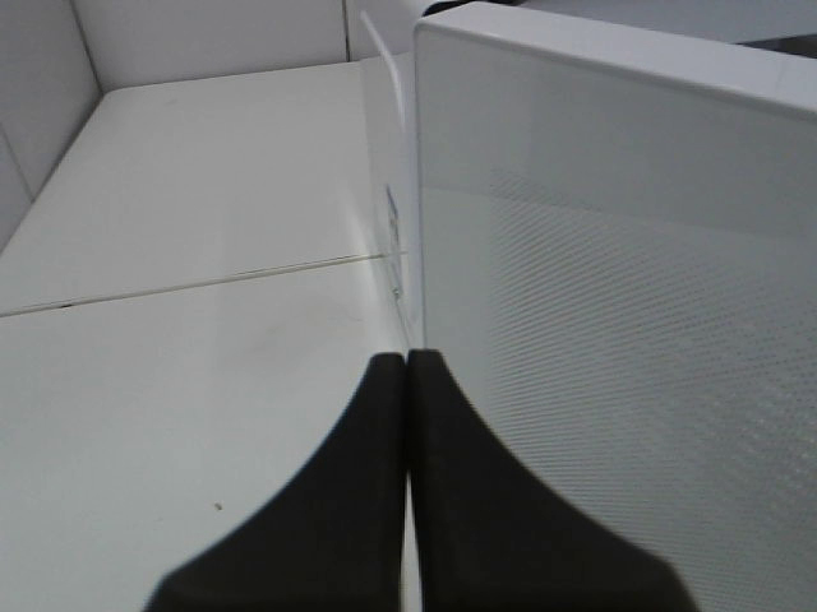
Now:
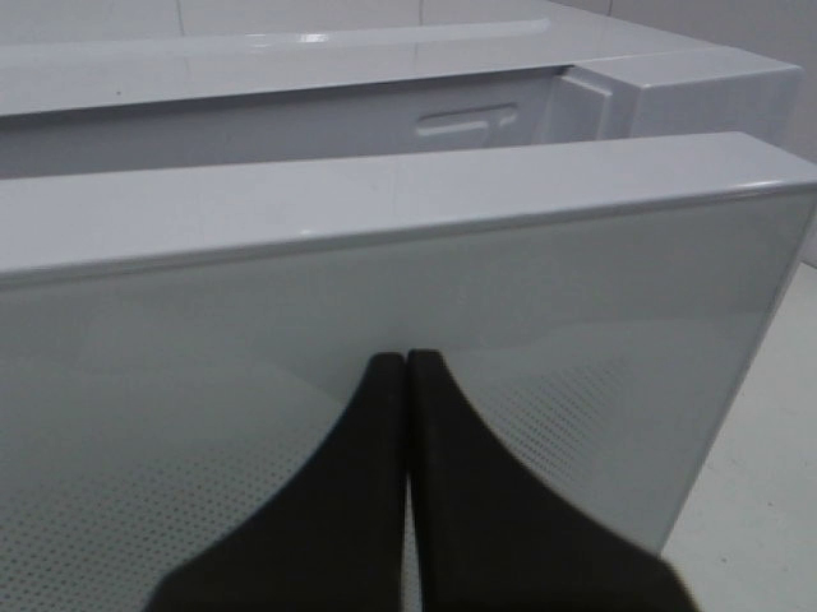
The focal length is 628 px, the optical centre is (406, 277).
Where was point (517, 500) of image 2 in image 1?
on the gripper
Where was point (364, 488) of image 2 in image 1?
on the gripper
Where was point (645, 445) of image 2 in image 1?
out of view
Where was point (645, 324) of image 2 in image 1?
out of view
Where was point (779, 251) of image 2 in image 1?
out of view
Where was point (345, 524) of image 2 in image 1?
on the gripper
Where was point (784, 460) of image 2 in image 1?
out of view
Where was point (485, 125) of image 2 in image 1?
out of view
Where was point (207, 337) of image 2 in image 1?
out of view
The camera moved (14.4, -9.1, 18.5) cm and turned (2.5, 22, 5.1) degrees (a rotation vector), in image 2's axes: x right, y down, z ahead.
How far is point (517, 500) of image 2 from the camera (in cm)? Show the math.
Match in image 1: it moves with the camera, so can't triangulate
Depth by eye: about 7.2 cm
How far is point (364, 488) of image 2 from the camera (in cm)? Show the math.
Match in image 1: it moves with the camera, so can't triangulate
Depth by eye: about 7.5 cm
